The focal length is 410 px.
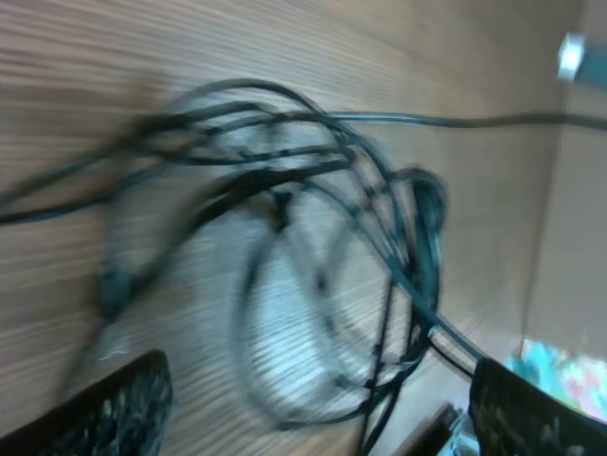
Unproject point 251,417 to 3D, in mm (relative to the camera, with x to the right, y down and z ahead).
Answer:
(-31, 111, 242)

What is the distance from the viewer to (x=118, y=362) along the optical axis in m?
0.175

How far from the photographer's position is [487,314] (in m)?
0.576

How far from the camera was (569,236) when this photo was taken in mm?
732

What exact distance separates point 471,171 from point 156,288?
35.6 centimetres

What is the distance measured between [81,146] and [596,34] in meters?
0.829

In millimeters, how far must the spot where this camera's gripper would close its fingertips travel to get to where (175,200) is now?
114

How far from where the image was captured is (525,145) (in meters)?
0.565

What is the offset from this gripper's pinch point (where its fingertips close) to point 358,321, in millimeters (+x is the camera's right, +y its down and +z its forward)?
(38, 37, 218)

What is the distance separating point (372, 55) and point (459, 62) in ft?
0.462

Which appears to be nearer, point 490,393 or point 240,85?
point 490,393

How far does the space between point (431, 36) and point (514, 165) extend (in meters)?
0.300

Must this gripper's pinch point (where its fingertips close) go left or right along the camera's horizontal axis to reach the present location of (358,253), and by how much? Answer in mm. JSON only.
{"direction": "right", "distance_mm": 35}

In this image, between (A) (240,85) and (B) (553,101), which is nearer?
(A) (240,85)

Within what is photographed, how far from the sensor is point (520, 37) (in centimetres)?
46.8

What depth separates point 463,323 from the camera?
0.505 meters

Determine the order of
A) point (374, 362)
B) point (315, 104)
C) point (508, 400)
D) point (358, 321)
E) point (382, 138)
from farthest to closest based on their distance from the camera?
point (374, 362), point (358, 321), point (382, 138), point (315, 104), point (508, 400)

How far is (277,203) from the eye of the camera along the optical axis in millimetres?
226

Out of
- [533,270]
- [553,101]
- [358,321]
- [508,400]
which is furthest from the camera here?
[533,270]

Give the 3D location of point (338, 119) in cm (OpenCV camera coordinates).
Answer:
(2.1, -6.6, 25.0)

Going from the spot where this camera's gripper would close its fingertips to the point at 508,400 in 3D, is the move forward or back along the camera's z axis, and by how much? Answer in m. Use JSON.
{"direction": "back", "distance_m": 0.017}

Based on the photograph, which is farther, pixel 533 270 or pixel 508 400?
pixel 533 270

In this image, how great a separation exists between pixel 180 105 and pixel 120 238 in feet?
0.195

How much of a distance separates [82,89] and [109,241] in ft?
0.183

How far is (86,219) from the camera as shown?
15.5cm

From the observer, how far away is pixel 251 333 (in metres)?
0.230

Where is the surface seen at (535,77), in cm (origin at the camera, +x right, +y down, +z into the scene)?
(31.8, -20.6, 54.1)
